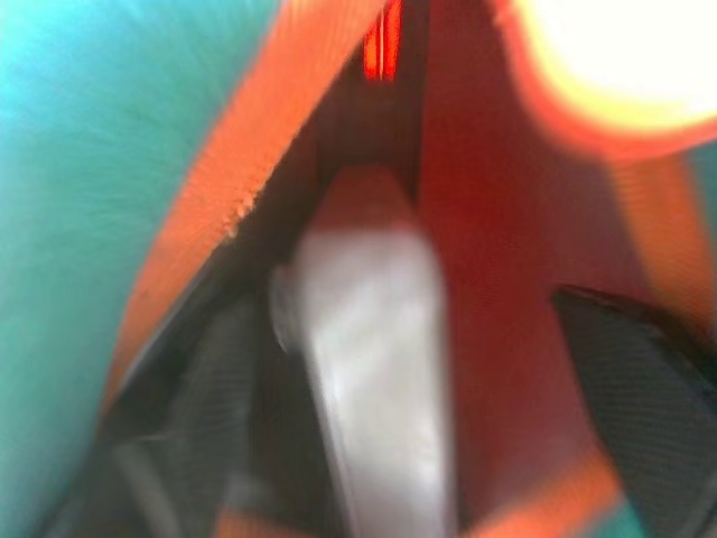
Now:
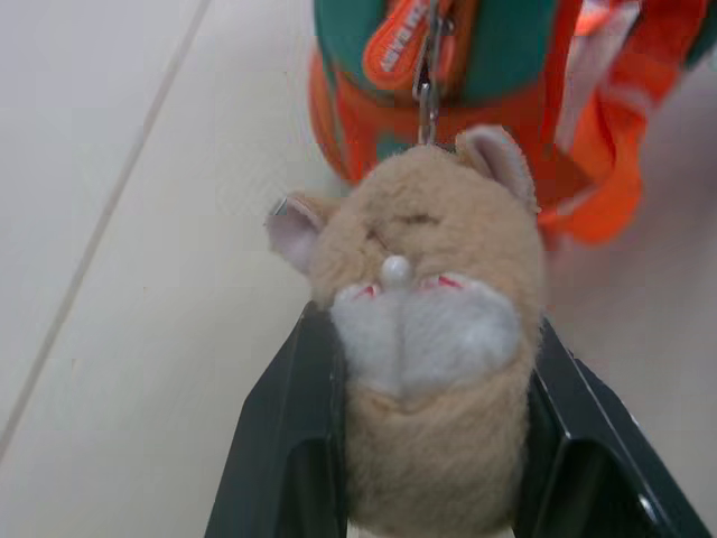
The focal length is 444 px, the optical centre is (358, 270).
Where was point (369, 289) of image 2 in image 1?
moved
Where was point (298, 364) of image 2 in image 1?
on the gripper
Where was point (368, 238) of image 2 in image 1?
moved
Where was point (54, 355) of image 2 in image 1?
out of view
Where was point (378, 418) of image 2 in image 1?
moved
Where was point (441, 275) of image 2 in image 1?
moved
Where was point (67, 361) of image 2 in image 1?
out of view
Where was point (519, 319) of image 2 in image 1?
moved
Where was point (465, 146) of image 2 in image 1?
moved
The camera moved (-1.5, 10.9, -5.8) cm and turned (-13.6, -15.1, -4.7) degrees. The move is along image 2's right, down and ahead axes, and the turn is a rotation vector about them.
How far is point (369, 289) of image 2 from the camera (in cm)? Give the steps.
Same point in image 1: it moved, so can't triangulate
Depth ≈ 7.3 cm
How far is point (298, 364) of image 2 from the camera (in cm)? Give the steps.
Same point in image 1: it moves with the camera, so can't triangulate
Depth ≈ 6.8 cm
